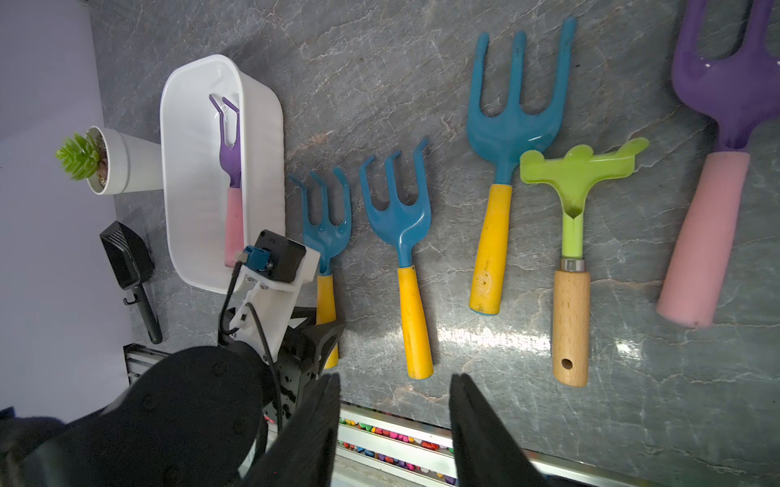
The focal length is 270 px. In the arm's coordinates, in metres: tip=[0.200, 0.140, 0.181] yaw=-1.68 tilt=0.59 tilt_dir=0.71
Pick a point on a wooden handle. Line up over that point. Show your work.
Wooden handle: at (573, 283)
Spot straight below the gripper: (472, 289)
Offset right in the picture ≈ 0.071 m
Offset up in the picture ≈ 0.013 m
Picture right, in the arm's axes = (cos(yaw), sin(yaw)) = (cos(-1.68), sin(-1.68)) = (-0.109, -0.994)
Picture up, in the arm's axes = (-sin(yaw), cos(yaw)) = (0.994, -0.109)
Move = offset right · picture right + offset up · picture up = 0.071 · (-0.109, -0.994) + 0.013 · (0.994, -0.109) = (0.005, -0.072) m
Target = tip + move = (0.200, 0.140) + (0.005, -0.072) = (0.205, 0.068) m
Length of the move = √(0.005² + (-0.072)²) = 0.072 m
Lined up already (within 0.02 m)? 0.072 ≥ 0.02, so no
